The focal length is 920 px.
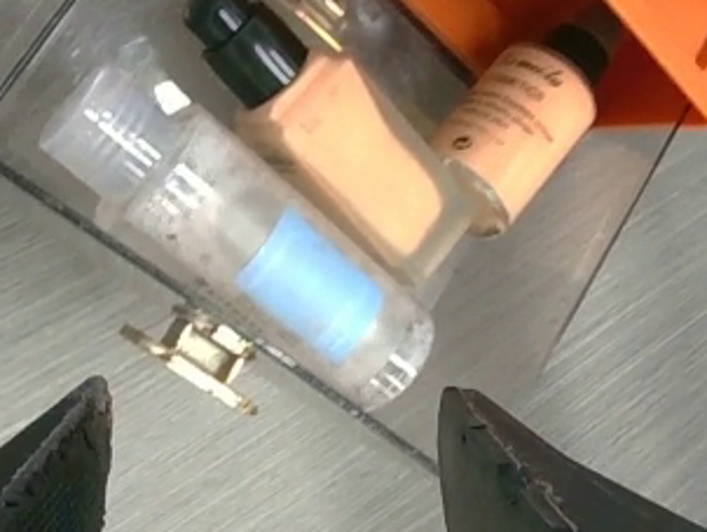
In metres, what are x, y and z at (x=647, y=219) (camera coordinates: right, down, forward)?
(0.149, -0.024, 0.476)

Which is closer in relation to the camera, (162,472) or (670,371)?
(162,472)

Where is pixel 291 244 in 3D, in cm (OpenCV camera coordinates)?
(-1.6, -0.5, 23.6)

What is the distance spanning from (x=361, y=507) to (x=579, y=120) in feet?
0.629

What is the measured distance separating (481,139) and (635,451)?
26.5 centimetres

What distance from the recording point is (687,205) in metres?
0.491

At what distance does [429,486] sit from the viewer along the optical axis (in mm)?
412

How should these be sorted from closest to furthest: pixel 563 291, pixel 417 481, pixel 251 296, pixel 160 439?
pixel 251 296 → pixel 160 439 → pixel 417 481 → pixel 563 291

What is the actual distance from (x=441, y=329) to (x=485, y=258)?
0.039 meters

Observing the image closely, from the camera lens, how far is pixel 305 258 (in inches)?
9.37

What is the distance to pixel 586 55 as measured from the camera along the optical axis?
0.295 m

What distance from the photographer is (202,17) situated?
0.803ft

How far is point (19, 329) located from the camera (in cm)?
31.3

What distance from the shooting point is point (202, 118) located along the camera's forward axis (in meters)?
0.235

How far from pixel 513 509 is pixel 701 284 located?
43.3 cm

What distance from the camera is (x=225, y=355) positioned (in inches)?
9.46

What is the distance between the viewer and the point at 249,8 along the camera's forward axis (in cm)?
24.7

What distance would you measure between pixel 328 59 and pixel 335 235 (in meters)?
0.049

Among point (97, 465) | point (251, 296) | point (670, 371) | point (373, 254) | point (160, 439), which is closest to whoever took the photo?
point (97, 465)

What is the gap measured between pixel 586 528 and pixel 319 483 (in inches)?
11.90

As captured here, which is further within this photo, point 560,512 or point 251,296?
point 251,296

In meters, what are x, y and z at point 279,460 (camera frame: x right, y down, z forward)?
(-0.030, 0.079, 0.370)

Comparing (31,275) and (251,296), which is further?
(31,275)
